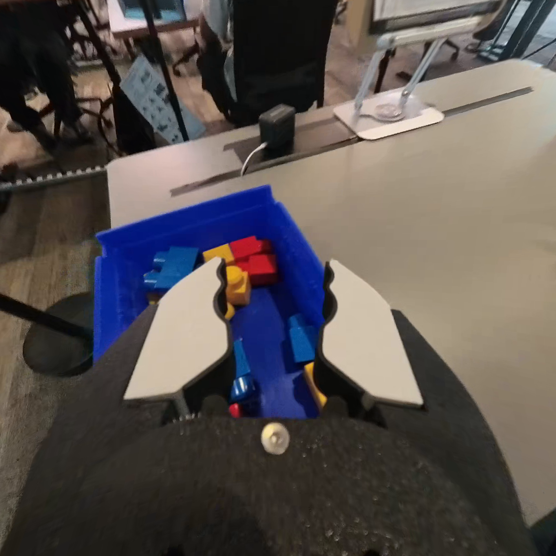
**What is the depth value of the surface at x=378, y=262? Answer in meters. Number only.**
0.355

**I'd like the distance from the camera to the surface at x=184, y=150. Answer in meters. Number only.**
0.528

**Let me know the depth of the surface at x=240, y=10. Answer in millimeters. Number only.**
857

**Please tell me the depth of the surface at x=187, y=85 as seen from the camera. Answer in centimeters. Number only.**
246.6

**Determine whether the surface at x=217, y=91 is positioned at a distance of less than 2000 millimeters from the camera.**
Yes

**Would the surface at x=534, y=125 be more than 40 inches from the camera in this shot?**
No

